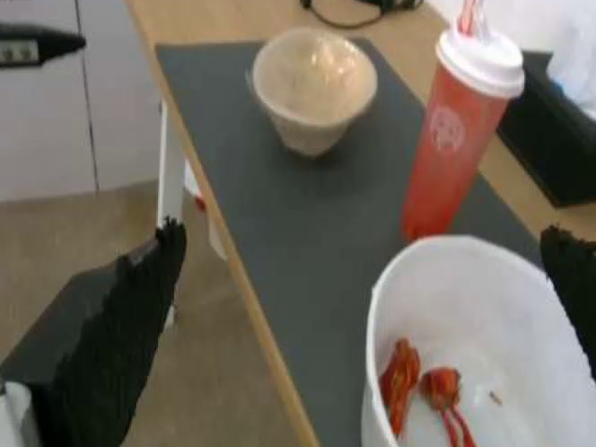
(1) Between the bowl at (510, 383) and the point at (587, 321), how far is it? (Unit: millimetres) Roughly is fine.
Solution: 361 mm
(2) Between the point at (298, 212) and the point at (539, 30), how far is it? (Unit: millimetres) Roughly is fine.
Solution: 621 mm
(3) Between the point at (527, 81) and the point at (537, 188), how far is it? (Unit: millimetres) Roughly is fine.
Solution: 128 mm
